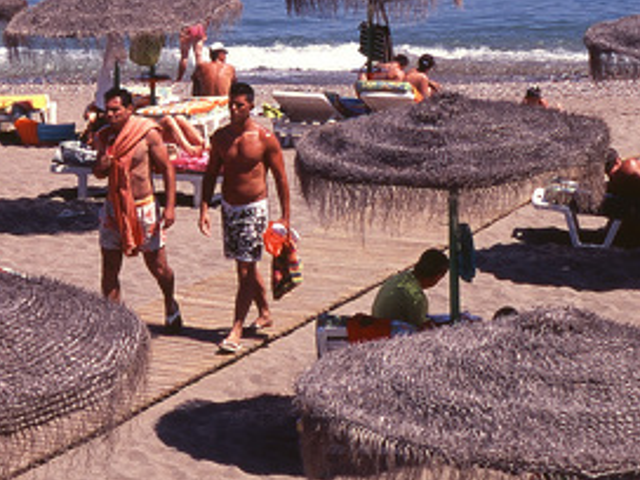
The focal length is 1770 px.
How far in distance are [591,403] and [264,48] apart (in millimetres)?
29199

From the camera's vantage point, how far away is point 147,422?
982 centimetres

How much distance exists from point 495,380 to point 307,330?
6049 millimetres

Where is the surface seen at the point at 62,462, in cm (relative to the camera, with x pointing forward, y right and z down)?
(894, -131, 113)

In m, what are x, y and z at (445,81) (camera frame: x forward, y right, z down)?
(29.07, 2.05, -2.60)

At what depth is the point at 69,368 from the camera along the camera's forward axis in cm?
575

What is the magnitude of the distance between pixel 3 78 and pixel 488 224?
55.6 feet

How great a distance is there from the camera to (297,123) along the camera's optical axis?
19324 mm

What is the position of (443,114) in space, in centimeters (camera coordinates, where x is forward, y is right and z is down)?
(934, 65, -66)

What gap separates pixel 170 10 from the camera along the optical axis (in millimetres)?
15127

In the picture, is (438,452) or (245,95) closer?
(438,452)

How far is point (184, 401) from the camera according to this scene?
1017cm

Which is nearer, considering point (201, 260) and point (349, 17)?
point (201, 260)

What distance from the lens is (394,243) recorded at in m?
13.7

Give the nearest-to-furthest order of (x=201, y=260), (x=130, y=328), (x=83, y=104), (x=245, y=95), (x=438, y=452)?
(x=438, y=452), (x=130, y=328), (x=245, y=95), (x=201, y=260), (x=83, y=104)

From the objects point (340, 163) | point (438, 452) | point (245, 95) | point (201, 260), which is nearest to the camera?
point (438, 452)

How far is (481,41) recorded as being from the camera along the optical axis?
3550cm

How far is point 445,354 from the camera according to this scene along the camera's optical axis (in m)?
5.67

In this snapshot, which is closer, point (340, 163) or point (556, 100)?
point (340, 163)

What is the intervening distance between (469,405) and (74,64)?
27.1 meters

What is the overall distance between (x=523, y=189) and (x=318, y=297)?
328 centimetres

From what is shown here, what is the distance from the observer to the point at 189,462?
30.3 feet

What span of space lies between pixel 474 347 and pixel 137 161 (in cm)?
541
